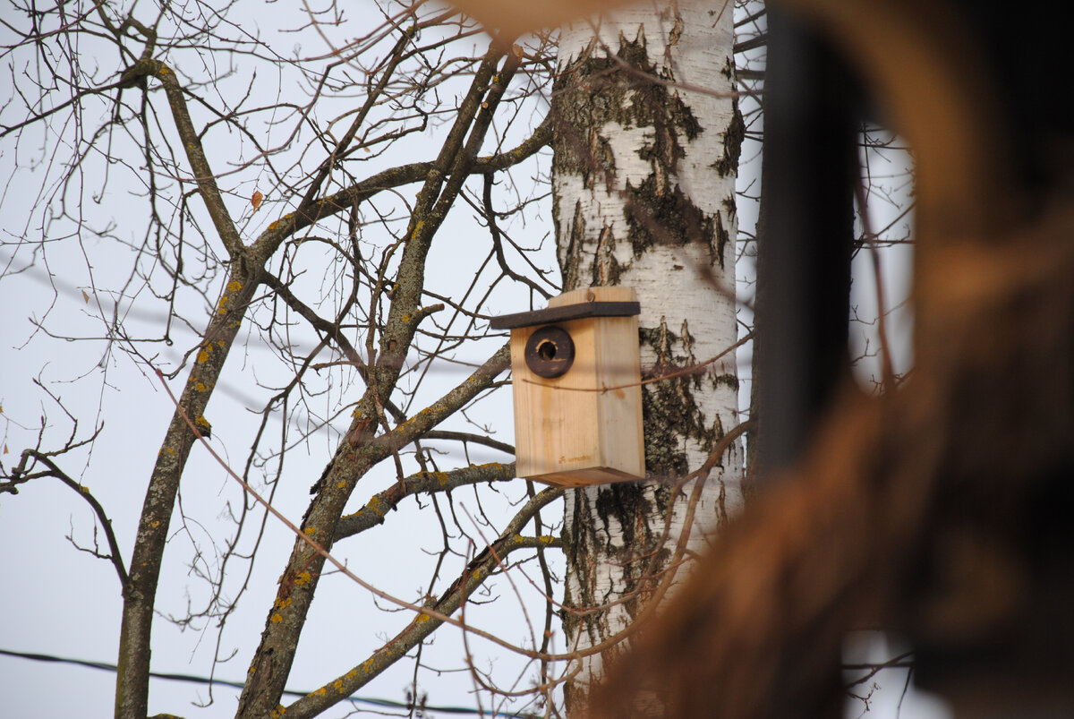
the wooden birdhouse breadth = 0.19 m.
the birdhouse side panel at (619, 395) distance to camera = 2.25 m.
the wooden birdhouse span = 0.29 m.
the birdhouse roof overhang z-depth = 2.31 m.
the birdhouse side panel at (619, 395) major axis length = 0.23 m.
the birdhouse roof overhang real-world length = 0.23 m.
